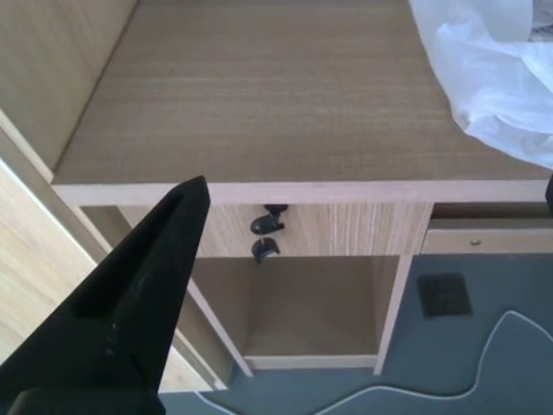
<question>Find the distance between the point at x=55, y=382 and the camera.
(A) 7.3 cm
(B) 3.4 cm
(C) 1.6 cm</question>
<answer>(A) 7.3 cm</answer>
<question>Find the distance between the point at x=272, y=11 and the camera.
(A) 34.9 cm
(B) 49.2 cm</question>
<answer>(B) 49.2 cm</answer>
<question>Find the distance between the point at x=88, y=119 and the camera.
(A) 185.1 cm
(B) 87.3 cm
(C) 392.7 cm
(D) 41.1 cm</question>
<answer>(D) 41.1 cm</answer>
